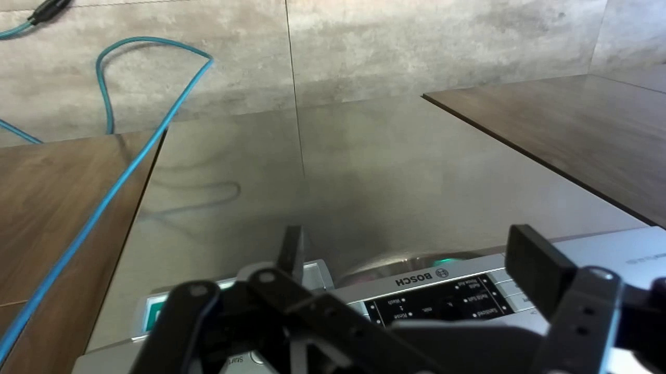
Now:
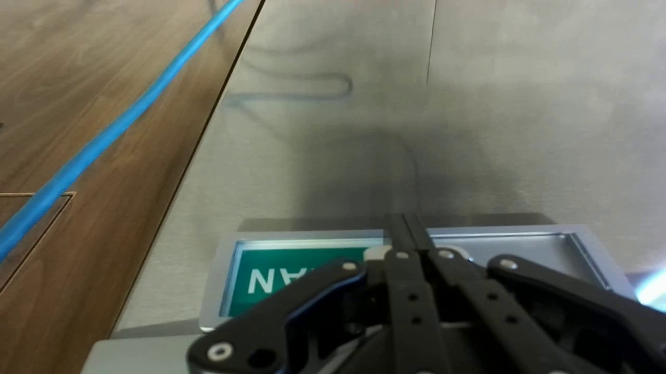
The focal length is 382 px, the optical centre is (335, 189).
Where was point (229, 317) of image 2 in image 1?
[145, 331]
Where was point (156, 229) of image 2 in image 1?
[99, 307]
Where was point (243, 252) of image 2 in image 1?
[152, 304]
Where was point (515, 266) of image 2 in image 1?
on the gripper
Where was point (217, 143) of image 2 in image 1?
[134, 250]
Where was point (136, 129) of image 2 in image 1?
[76, 251]
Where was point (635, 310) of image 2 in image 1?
on the gripper
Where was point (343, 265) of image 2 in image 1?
[191, 291]
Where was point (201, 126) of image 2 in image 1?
[121, 241]
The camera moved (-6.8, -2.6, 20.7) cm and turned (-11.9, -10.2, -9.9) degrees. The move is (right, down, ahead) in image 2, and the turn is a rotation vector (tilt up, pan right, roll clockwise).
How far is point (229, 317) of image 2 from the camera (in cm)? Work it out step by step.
Same point in image 1: (145, 331)
Lens distortion: small
With the camera's turn undone = (145, 331) rotated by (11.9, 10.2, 9.9) degrees = (217, 215)
Disparity in y = 215 - 317 = -102 px
Pixels from centre = 215 - 189 = 26 px
Depth = (focal length * move down - pixels from centre * move ahead) / disparity = (382 * (-2.6) - 26 * 20.7) / (-102) = (-993.2 - 538.2) / (-102) = -1531.4 / (-102) = 15.0 cm
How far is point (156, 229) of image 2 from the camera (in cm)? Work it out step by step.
Same point in image 1: (99, 307)
Lens distortion: small
With the camera's turn undone = (99, 307) rotated by (11.9, 10.2, 9.9) degrees = (182, 187)
Disparity in y = 187 - 229 = -42 px
Pixels from centre = 187 - 189 = -2 px
Depth = (focal length * move down - pixels from centre * move ahead) / disparity = (382 * (-2.6) - (-2) * 20.7) / (-42) = (-993.2 - (-41.4)) / (-42) = -951.8 / (-42) = 22.7 cm
